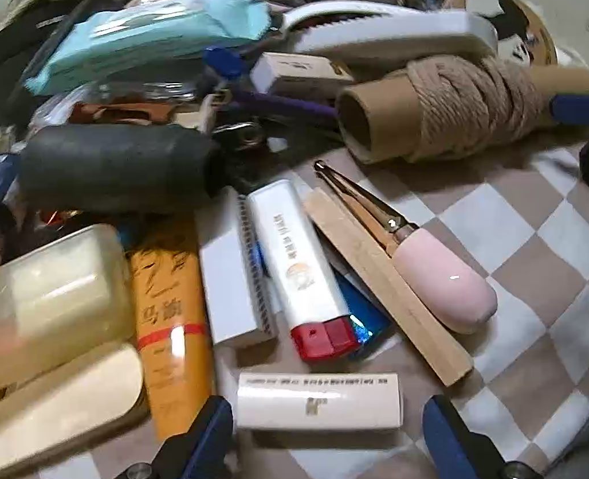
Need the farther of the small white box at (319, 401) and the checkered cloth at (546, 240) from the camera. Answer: the checkered cloth
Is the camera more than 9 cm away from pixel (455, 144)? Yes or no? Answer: yes
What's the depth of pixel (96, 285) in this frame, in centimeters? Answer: roughly 13.1 cm
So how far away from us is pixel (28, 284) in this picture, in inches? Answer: roughly 4.7 in
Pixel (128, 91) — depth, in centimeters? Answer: roughly 18.3 cm
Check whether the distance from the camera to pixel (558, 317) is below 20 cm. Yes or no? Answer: yes
